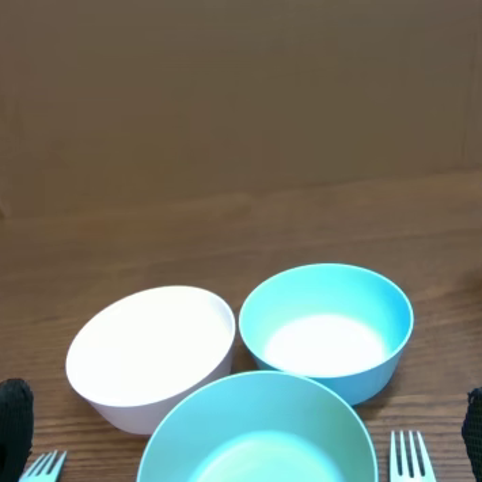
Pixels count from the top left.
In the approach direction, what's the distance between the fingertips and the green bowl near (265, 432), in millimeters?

125 millimeters

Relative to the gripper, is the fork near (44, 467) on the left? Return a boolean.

True

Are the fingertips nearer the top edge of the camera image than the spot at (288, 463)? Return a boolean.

True

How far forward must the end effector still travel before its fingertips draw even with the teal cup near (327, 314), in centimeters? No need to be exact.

24 centimeters

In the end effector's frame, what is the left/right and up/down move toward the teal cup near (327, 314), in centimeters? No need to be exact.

6 centimeters right, then 14 centimeters down

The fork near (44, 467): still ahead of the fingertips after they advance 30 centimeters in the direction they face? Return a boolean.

False

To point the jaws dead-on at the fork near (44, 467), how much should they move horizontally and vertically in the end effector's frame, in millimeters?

131 millimeters left, then 175 millimeters down

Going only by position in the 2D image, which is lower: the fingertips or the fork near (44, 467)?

The fork near (44, 467)

